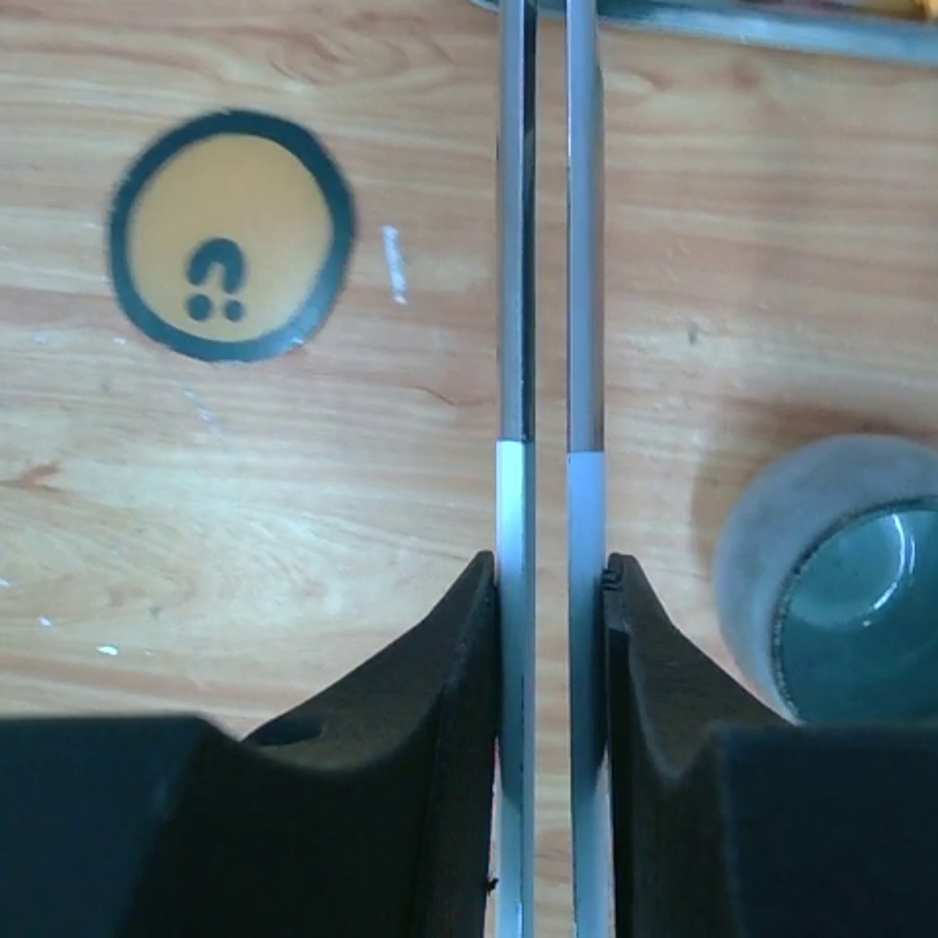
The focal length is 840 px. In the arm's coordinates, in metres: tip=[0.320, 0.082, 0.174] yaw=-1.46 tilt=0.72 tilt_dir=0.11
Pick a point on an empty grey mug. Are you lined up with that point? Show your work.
Empty grey mug: at (897, 610)
Going straight down, the gripper lands at: (580, 452)
Gap right in the image: about 0.115 m
Gap up in the image: about -0.056 m
Image right, in the arm's axes = (cos(yaw), sin(yaw)) = (cos(-1.46), sin(-1.46)) = (0.111, -0.994)
Image up, in the arm's axes = (-sin(yaw), cos(yaw)) = (0.994, 0.111)
Move = gap right * image right + gap up * image up = 0.115 * (0.111, -0.994) + (-0.056) * (0.994, 0.111) = (-0.043, -0.121) m
Target = tip + move = (0.320, 0.082) + (-0.043, -0.121) = (0.277, -0.039) m
Length of the move = sqrt((-0.043)^2 + (-0.121)^2) = 0.128 m
Lined up (within 0.02 m)? 0.128 >= 0.02, so no
